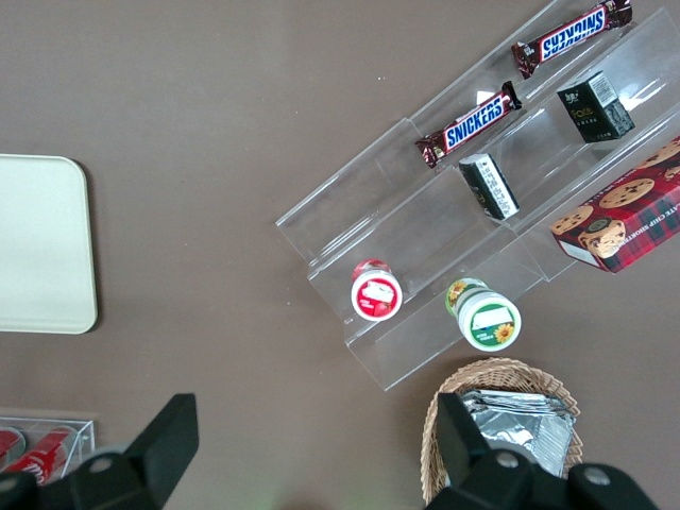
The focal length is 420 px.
point x=544, y=139 distance from lens	577 millimeters
distance point x=469, y=240 to point x=240, y=264	329 millimeters
measured depth of point x=419, y=485	683 millimeters
range to point x=204, y=461	668 millimeters
more distant: point x=304, y=400 or point x=203, y=51	Point x=304, y=400
